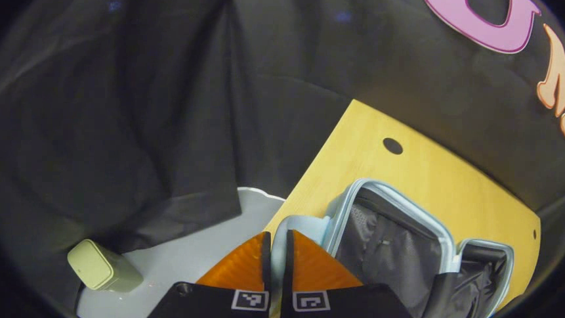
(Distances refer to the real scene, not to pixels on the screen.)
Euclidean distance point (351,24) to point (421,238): 49.3cm
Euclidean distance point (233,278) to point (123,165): 53.1cm
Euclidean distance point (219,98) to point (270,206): 65.3cm
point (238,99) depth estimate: 56.8cm
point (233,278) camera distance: 8.5cm
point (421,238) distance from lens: 22.7cm
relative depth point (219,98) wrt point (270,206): -47.3cm
